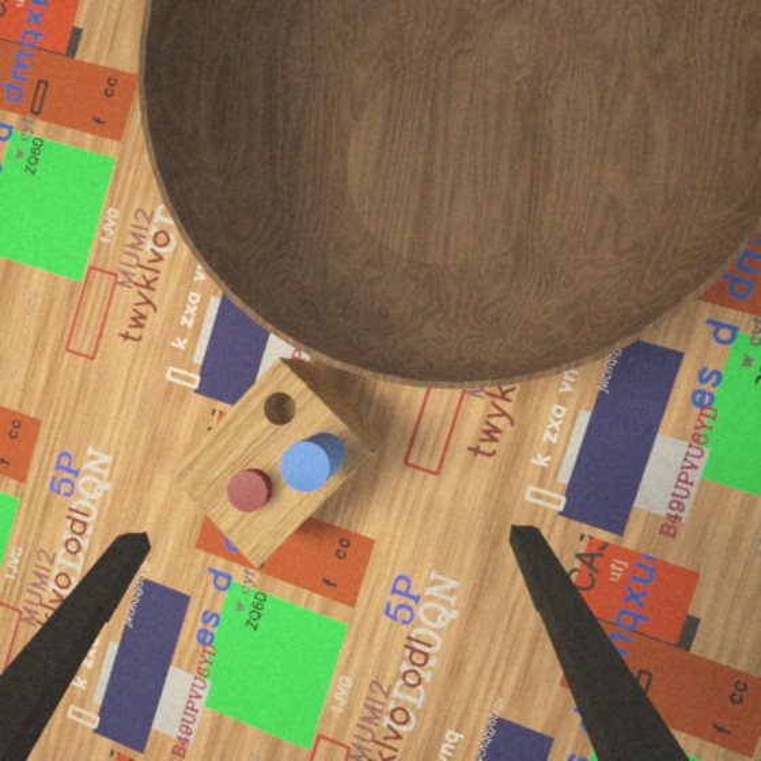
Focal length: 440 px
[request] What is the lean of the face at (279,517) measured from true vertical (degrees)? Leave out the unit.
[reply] 90
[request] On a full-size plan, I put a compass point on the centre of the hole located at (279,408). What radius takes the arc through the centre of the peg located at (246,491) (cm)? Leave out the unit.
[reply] 3.6
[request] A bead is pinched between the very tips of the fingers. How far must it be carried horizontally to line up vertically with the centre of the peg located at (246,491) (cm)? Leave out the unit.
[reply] 4.9
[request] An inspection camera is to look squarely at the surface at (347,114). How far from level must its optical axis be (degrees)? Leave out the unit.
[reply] 59
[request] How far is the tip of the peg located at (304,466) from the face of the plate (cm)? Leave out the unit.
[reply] 2.8
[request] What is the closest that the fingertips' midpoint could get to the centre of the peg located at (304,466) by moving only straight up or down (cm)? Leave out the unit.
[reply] 2.1
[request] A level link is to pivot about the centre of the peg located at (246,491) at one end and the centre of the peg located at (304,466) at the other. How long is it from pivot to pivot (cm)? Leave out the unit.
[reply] 3.4
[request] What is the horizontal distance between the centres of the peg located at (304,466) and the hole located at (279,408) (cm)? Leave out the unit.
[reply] 2.7
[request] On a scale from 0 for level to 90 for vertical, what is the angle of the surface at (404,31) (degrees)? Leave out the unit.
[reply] 31
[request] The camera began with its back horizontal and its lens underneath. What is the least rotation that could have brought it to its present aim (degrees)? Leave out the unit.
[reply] 7
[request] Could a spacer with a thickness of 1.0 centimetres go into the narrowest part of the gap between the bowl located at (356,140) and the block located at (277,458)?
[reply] Yes
